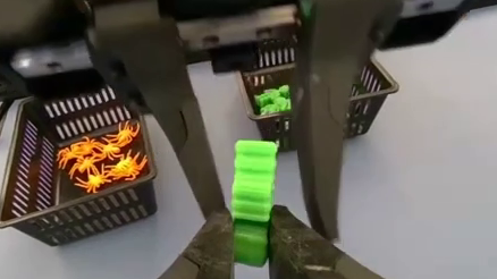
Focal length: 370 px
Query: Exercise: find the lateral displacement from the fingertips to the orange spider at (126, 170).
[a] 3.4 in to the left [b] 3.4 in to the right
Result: [a]
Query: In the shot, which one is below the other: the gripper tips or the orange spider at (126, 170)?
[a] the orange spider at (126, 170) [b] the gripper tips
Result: [b]
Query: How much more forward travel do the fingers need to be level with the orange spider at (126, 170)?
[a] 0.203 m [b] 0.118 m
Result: [a]
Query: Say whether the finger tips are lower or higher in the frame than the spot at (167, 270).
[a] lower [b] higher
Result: [b]
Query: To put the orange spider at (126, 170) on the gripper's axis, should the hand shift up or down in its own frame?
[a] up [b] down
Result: [b]
